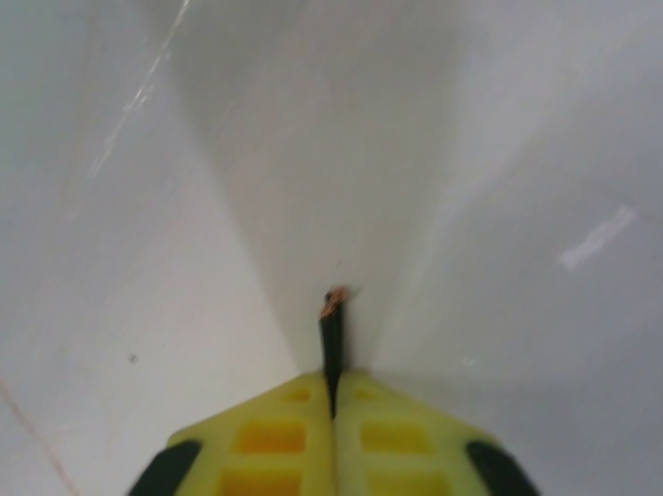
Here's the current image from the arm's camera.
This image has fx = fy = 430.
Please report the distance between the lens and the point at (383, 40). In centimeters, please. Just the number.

7.0

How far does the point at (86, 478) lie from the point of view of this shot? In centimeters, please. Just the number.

11.5

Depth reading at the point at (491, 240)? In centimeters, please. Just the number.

7.8

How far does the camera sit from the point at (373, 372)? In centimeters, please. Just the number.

9.1

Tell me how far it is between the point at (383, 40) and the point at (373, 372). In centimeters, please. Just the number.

6.5

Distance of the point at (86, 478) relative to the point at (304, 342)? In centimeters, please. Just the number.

7.9

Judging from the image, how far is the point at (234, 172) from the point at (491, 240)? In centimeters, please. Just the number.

5.0

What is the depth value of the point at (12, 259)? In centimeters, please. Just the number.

9.6

